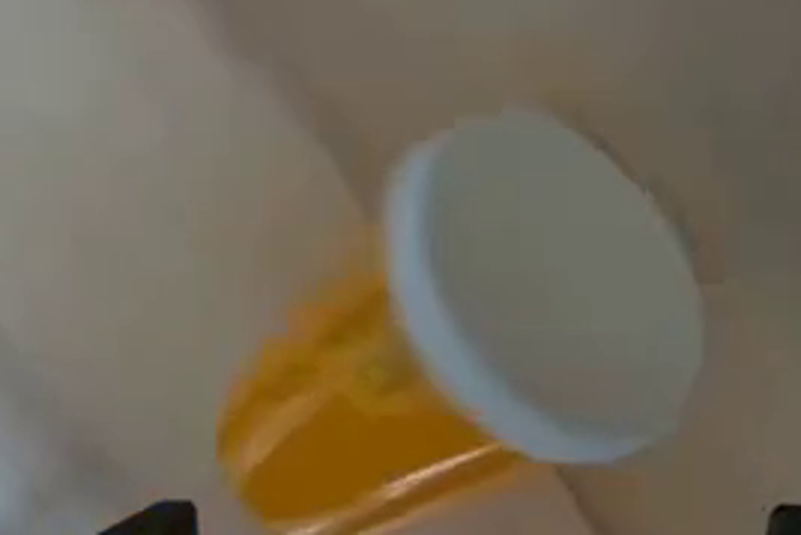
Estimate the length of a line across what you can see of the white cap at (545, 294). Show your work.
True size ≈ 4.2 cm
Edge pixels: (455, 125), (629, 449)
Size in the image = √((629 - 455)² + (449 - 125)²) = 368 px
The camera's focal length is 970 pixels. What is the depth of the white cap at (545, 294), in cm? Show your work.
Distance from the camera = focal length · true size / size in the image = 970 · 4.2 / 368 = 11.1 cm
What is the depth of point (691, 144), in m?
0.125
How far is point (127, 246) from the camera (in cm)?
18.8
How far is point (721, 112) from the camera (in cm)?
12.1
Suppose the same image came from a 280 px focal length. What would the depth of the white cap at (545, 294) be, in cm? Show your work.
Distance from the camera = focal length · true size / size in the image = 280 · 4.2 / 368 = 3.2 cm
